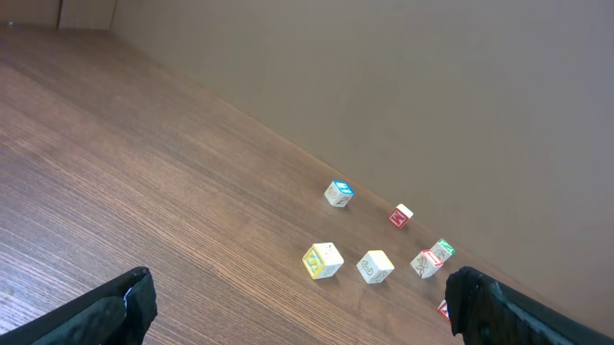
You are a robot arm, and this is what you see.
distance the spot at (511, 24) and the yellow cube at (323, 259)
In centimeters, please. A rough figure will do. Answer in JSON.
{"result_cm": 47}
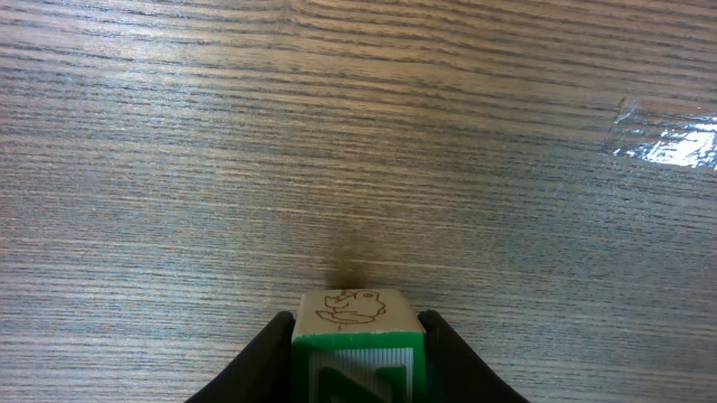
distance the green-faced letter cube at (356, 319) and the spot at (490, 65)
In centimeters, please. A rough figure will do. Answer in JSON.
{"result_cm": 8}
